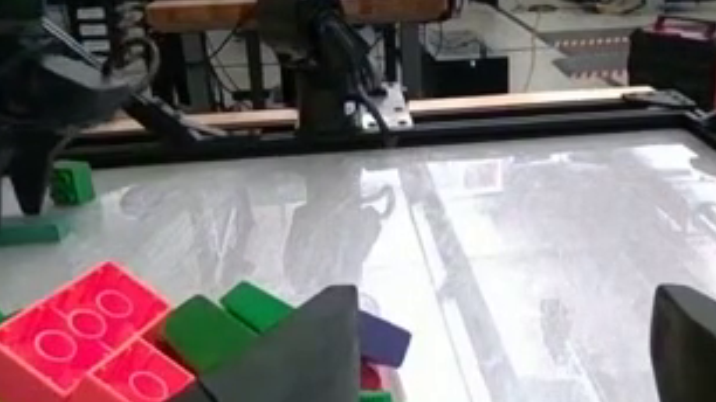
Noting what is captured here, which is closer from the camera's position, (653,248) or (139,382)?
(139,382)

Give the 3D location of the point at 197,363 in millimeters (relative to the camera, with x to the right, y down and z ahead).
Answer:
(-53, 54, 263)

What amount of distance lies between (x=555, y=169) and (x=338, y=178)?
0.196 m

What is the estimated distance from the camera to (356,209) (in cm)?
62.6

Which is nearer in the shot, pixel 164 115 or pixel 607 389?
pixel 607 389

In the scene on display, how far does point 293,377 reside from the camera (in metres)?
0.078

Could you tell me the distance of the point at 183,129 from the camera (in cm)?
77.6

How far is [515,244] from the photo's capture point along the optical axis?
54.2cm

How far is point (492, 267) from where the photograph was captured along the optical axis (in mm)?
513

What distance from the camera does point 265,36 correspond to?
0.737 metres

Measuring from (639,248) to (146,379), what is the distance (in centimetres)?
37.6

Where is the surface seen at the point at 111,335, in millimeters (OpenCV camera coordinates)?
(-82, 45, 265)

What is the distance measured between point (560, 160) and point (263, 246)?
11.69 inches

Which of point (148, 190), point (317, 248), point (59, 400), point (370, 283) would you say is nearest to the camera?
point (59, 400)

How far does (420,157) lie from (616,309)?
0.323m

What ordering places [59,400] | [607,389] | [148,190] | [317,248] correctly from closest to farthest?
1. [59,400]
2. [607,389]
3. [317,248]
4. [148,190]

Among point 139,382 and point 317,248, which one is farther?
point 317,248

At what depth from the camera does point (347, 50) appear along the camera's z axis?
2.420 ft

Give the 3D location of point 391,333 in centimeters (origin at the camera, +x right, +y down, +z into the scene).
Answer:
(1.3, 4.9, 28.7)

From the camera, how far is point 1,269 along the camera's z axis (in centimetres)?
56.8

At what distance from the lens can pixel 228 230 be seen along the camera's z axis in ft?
1.996

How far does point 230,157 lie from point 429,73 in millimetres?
1600

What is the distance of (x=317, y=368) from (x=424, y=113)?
0.756 metres
